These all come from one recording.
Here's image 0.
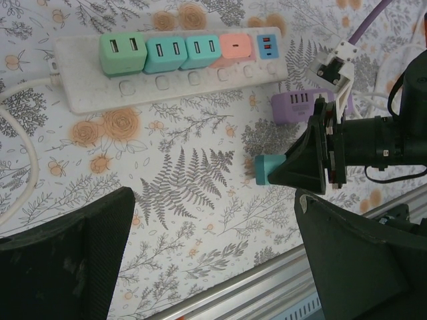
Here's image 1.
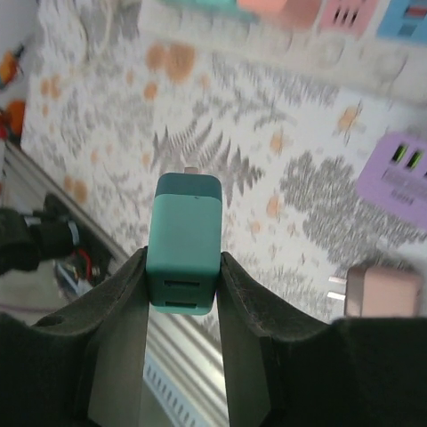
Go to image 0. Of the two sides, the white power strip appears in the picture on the left.
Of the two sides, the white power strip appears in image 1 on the right.
